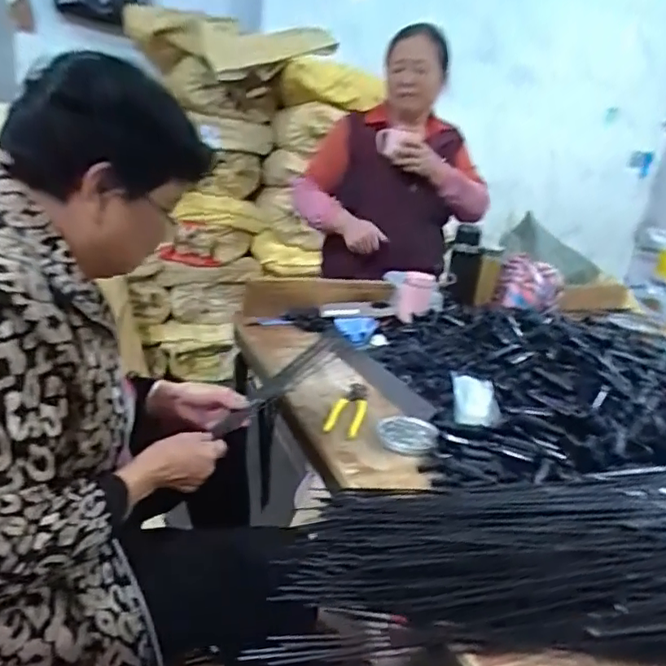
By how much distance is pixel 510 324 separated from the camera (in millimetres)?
1068

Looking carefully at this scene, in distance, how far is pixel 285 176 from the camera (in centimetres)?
223.9

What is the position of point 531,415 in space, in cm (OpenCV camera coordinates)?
(29.3, 12.2, 84.5)

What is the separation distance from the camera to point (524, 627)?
502 mm

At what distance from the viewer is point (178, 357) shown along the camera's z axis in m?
2.407

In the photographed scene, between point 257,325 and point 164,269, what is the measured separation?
1219 millimetres

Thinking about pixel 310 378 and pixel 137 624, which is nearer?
pixel 137 624

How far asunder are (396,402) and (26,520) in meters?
0.552

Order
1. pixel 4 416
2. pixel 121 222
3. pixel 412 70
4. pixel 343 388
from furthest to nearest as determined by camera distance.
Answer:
1. pixel 412 70
2. pixel 343 388
3. pixel 121 222
4. pixel 4 416

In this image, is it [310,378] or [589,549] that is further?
[310,378]

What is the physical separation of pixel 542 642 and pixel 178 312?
82.28 inches

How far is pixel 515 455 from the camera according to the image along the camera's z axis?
0.774m

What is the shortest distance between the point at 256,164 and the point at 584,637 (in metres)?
2.148

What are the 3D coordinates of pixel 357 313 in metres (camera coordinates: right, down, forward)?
(0.052, -0.042, 1.250)

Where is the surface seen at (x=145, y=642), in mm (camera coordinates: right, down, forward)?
(-223, 368, 679)

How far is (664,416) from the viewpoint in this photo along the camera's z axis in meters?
0.856

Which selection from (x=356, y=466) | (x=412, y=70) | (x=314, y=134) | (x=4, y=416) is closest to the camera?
(x=4, y=416)

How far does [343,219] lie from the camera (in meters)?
1.459

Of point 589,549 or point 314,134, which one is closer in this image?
point 589,549

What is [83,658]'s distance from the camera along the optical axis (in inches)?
25.85

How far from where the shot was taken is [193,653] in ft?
4.098

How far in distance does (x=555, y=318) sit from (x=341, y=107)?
4.048 feet

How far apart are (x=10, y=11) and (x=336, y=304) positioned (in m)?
2.098
